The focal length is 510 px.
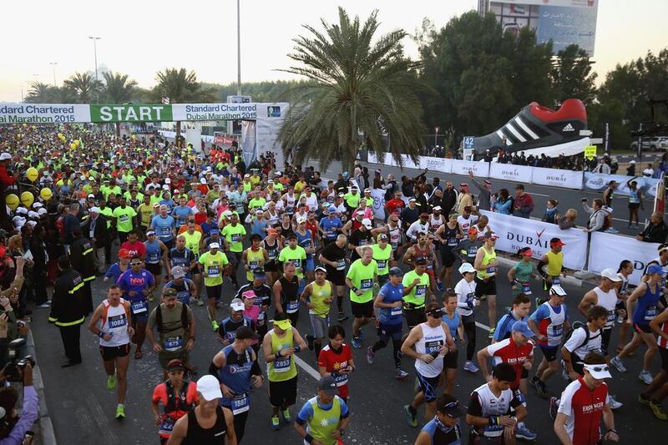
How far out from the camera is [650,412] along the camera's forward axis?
671 centimetres

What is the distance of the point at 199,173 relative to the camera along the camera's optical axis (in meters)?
24.2

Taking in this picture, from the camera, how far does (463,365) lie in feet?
26.3

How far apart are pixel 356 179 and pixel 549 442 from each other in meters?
14.0

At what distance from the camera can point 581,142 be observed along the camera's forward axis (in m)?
37.7

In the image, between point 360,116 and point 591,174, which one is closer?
point 360,116

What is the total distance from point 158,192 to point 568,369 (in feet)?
38.8

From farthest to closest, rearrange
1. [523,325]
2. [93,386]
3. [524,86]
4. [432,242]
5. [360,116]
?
1. [524,86]
2. [360,116]
3. [432,242]
4. [93,386]
5. [523,325]

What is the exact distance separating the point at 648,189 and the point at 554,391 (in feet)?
66.2

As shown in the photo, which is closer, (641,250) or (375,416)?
(375,416)

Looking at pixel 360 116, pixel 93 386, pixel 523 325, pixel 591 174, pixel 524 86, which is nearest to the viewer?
pixel 523 325

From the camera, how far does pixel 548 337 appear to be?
6.75 meters

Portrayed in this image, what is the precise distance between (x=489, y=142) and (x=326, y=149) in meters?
25.6

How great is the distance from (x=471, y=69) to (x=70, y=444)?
4782 cm

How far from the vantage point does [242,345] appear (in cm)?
555

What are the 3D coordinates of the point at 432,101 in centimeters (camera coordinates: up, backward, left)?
(1199, -5088, -972)

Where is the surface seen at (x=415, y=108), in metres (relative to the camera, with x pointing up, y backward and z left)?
(4.64, -20.98, -3.33)

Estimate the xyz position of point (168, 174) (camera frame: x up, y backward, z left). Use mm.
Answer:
(2136, -22656, 7311)

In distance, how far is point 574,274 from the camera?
12.4 m

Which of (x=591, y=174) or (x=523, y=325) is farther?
(x=591, y=174)

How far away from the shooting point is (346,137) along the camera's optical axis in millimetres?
19047

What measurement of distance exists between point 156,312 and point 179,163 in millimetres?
24464

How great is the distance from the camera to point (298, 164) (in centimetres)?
2155
